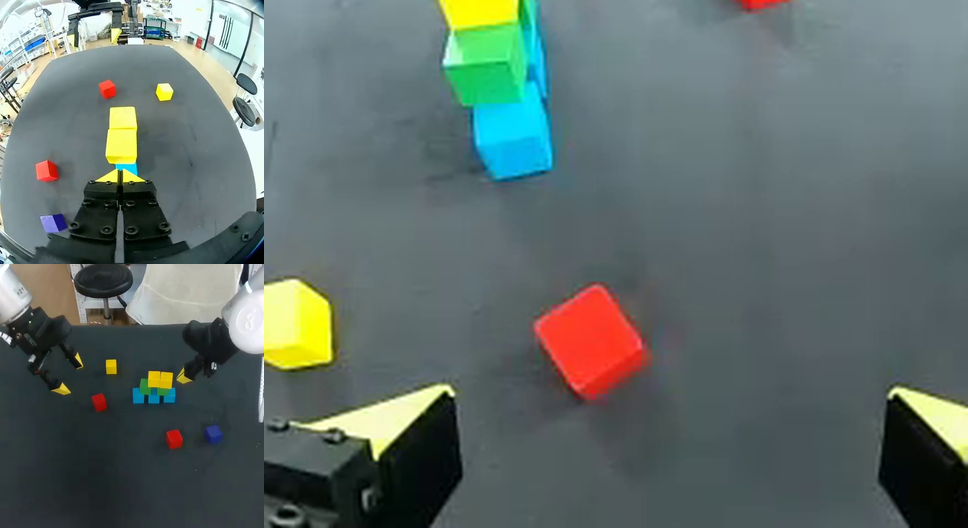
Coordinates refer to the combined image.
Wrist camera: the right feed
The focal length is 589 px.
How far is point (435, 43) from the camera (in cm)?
31.3
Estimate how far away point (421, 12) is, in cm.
32.7
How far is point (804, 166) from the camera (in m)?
0.274
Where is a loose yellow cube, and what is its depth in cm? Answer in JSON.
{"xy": [293, 322], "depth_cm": 20.3}
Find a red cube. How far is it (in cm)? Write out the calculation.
Pixel: (592, 333)
Opposite edges: (556, 366), (628, 318)
Size in the image = sqrt((628 - 556)**2 + (366 - 318)**2) = 87 px
Physical size ~ 3.2 cm
Distance = focal length * physical size / size in the image = 589 * 3.2 / 87 = 21.7 cm
